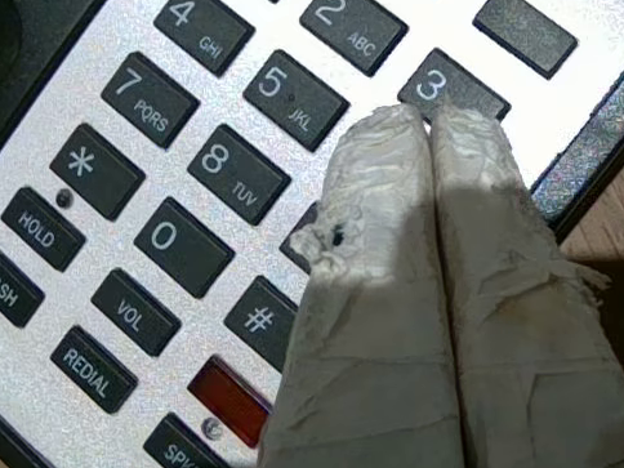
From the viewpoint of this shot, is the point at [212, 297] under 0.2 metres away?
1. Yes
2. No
1
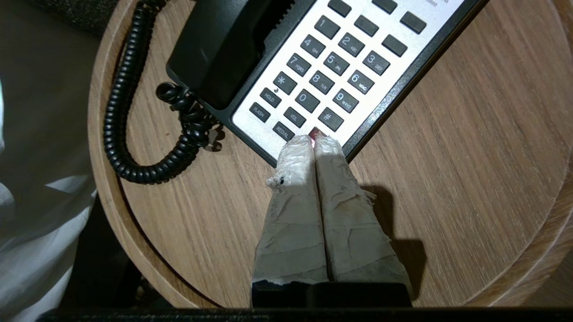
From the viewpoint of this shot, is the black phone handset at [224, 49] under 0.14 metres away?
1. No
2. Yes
1
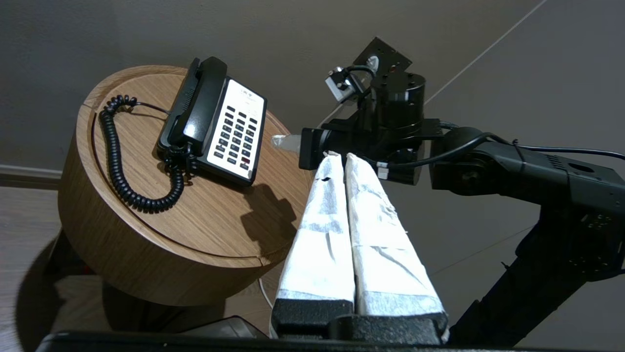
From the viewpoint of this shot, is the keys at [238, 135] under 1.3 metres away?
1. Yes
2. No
1
